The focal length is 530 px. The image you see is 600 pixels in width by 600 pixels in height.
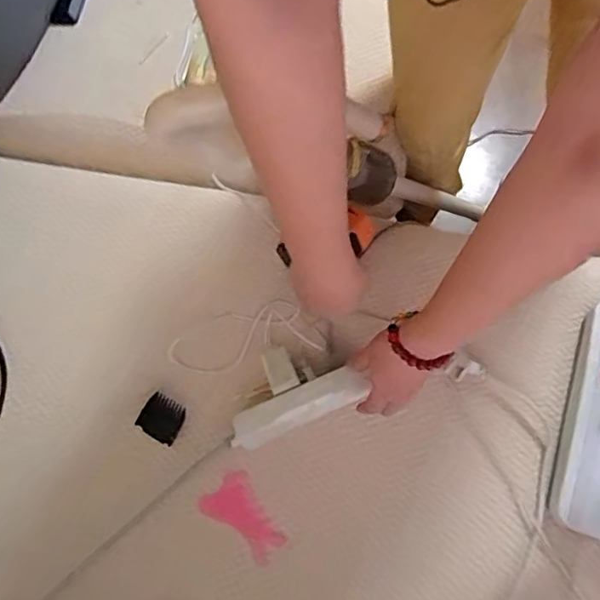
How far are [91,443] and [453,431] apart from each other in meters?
0.417

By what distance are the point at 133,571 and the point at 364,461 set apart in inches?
10.93

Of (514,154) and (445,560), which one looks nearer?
(445,560)

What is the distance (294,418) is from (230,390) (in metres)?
0.094

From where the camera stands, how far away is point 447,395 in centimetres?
64.1

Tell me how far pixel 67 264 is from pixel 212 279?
0.693 feet

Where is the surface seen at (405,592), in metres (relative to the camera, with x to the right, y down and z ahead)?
(0.120, 0.322, 0.605)

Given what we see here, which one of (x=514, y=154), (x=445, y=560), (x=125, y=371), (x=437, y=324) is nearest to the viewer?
(x=437, y=324)

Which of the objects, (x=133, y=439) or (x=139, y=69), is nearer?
(x=133, y=439)

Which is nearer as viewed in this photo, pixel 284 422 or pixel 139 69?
pixel 284 422

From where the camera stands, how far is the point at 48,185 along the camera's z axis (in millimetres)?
800

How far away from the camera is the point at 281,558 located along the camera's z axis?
0.631 meters

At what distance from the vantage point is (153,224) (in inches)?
30.43

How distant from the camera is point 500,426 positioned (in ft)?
2.047

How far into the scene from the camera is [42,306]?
0.738 m

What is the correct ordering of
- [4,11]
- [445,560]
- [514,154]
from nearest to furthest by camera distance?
[445,560]
[4,11]
[514,154]

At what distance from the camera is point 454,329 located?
459mm

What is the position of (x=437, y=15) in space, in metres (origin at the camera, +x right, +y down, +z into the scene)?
(0.157, -0.324, 0.574)

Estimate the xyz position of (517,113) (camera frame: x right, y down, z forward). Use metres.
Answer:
(0.526, -0.451, 1.215)

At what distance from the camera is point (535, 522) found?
600 millimetres

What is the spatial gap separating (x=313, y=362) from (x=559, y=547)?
0.348 m

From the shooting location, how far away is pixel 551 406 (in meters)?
0.636

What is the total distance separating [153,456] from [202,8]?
50.0 cm
